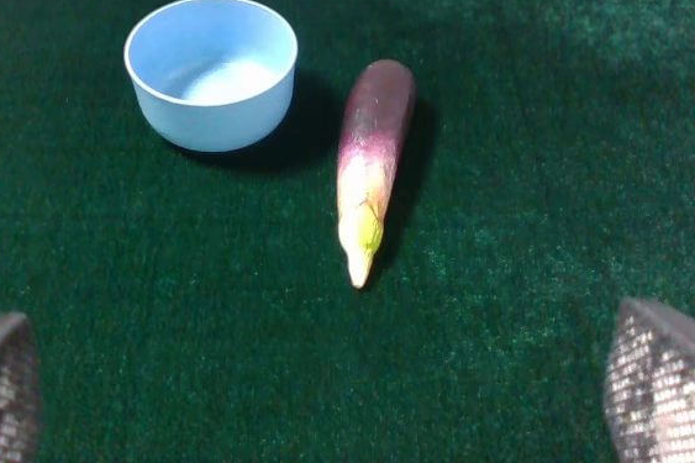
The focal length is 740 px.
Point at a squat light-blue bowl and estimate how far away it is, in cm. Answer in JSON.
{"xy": [211, 69], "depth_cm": 54.7}
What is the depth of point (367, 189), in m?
0.439
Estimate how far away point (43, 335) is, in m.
0.413
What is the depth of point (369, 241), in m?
0.428
